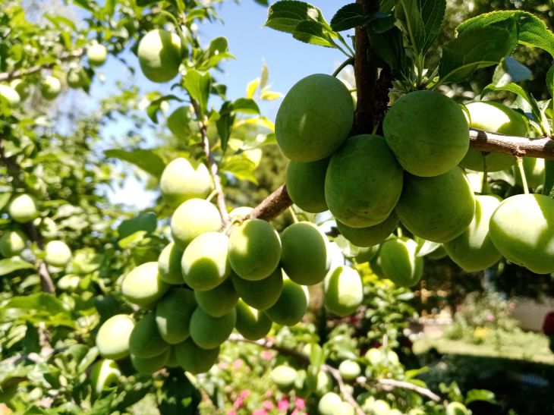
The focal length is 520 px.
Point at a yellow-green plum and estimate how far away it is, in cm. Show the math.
Position in the image: (363, 181)
Edge pixels: (355, 227), (370, 134)
Span in the image = √((370 - 355)² + (227 - 134)²) = 94 px
True span ≈ 4.1 cm
Distance = focal length × true span / span in the image = 520 × 4.1 / 94 = 22.7 cm
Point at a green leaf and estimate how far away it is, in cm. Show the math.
Position in the image: (474, 52)
Edge pixels: (439, 70), (510, 33)
Span in the image = √((510 - 439)² + (70 - 33)²) = 80 px
True span ≈ 3.4 cm
Distance = focal length × true span / span in the image = 520 × 3.4 / 80 = 22.1 cm
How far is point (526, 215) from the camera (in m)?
0.239
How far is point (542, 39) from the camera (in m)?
0.244
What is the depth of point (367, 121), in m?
0.251
